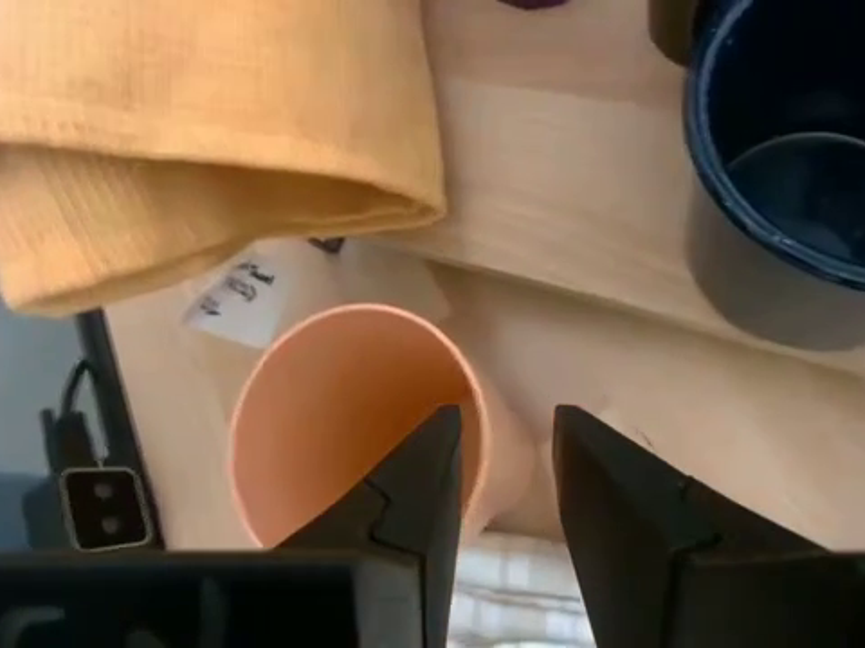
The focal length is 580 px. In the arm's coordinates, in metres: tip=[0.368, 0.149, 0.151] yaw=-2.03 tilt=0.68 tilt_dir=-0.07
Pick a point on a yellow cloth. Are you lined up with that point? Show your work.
Yellow cloth: at (170, 128)
Going straight down, the gripper lands at: (589, 459)
Offset right in the picture: about -0.104 m
Offset up in the picture: about 0.090 m
Picture right, in the arm's axes = (cos(yaw), sin(yaw)) = (cos(-2.03), sin(-2.03)) = (-0.443, -0.896)
Picture up, in the arm's axes = (-sin(yaw), cos(yaw)) = (0.896, -0.443)
Move = offset right * picture right + offset up * picture up = -0.104 * (-0.443, -0.896) + 0.090 * (0.896, -0.443) = (0.127, 0.053) m
Goal = tip + move = (0.368, 0.149) + (0.127, 0.053) = (0.495, 0.202) m
Length of the move = sqrt(0.127^2 + 0.053^2) = 0.138 m
Lined up (within 0.02 m)? 0.138 >= 0.02, so no
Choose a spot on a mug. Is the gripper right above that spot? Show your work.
Mug: at (363, 369)
Going straight down, the gripper lands at: (589, 459)
Offset right in the picture: about -0.064 m
Offset up in the picture: about 0.026 m
Picture right, in the arm's axes = (cos(yaw), sin(yaw)) = (cos(-2.03), sin(-2.03)) = (-0.443, -0.896)
Picture up, in the arm's axes = (-sin(yaw), cos(yaw)) = (0.896, -0.443)
Move = offset right * picture right + offset up * picture up = -0.064 * (-0.443, -0.896) + 0.026 * (0.896, -0.443) = (0.052, 0.046) m
Goal = tip + move = (0.368, 0.149) + (0.052, 0.046) = (0.420, 0.195) m
Length of the move = sqrt(0.052^2 + 0.046^2) = 0.069 m
Lined up (within 0.02 m)? 0.069 >= 0.02, so no
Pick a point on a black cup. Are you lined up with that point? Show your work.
Black cup: at (864, 99)
Going straight down, the gripper lands at: (589, 459)
Offset right in the picture: about 0.106 m
Offset up in the picture: about 0.118 m
Picture right, in the arm's axes = (cos(yaw), sin(yaw)) = (cos(-2.03), sin(-2.03)) = (-0.443, -0.896)
Picture up, in the arm's axes = (-sin(yaw), cos(yaw)) = (0.896, -0.443)
Move = offset right * picture right + offset up * picture up = 0.106 * (-0.443, -0.896) + 0.118 * (0.896, -0.443) = (0.059, -0.147) m
Goal = tip + move = (0.368, 0.149) + (0.059, -0.147) = (0.427, 0.002) m
Length of the move = sqrt(0.059^2 + (-0.147)^2) = 0.158 m
Lined up (within 0.02 m)? 0.158 >= 0.02, so no
